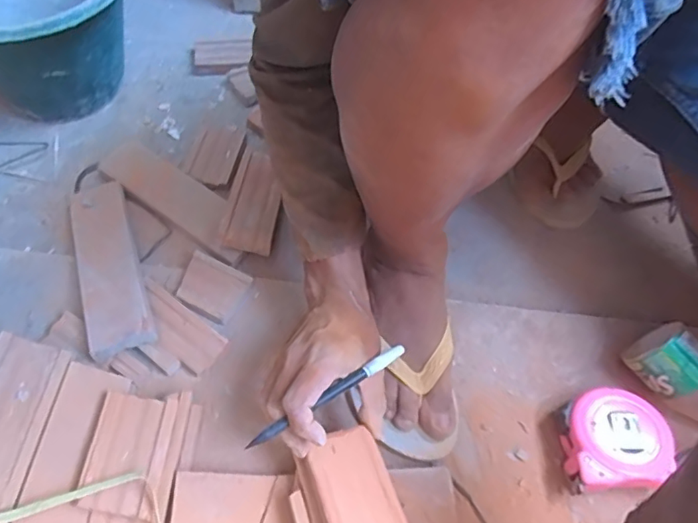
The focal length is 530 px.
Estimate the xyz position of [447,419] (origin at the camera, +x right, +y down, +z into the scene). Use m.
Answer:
(0.087, 0.146, 0.501)

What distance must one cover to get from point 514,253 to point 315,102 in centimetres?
33.3

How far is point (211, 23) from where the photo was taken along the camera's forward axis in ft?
2.735

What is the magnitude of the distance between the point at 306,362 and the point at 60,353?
8.96 inches

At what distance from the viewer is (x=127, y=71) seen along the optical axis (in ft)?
2.446

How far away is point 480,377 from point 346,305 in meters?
0.185

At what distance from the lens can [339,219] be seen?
45.5 cm

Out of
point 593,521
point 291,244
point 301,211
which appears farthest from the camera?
point 291,244

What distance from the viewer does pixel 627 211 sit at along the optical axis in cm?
69.0

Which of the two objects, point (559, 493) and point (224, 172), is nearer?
point (559, 493)

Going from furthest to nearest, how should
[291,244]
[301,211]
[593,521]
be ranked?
[291,244]
[593,521]
[301,211]

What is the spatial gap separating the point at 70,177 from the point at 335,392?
1.520ft

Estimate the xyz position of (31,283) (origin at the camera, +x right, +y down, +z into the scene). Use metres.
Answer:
(-0.359, 0.025, 0.553)

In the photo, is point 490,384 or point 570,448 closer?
point 570,448

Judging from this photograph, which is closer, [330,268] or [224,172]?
[330,268]

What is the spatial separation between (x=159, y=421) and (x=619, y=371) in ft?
1.480

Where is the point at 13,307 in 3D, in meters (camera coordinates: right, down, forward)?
(-0.366, 0.050, 0.532)

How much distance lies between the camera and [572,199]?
67.6 centimetres

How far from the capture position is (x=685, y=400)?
0.531m

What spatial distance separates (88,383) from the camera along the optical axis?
449 mm

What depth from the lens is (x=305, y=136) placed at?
0.436 m

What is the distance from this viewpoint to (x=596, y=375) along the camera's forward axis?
56.5 centimetres

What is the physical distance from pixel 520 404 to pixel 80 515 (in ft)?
1.363
